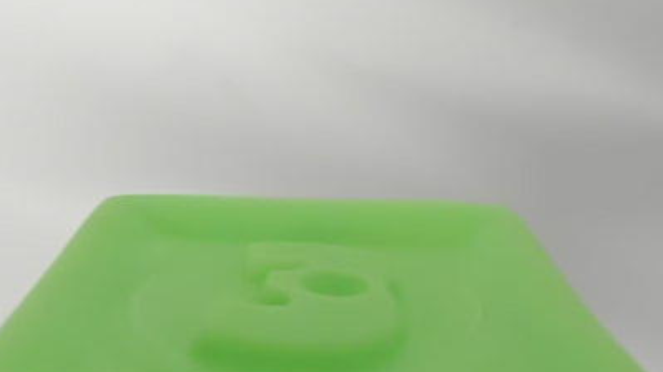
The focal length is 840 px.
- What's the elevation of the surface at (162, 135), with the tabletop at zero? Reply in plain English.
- It's 0.0cm up.
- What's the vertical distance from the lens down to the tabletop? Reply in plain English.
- It's 24.4cm up.
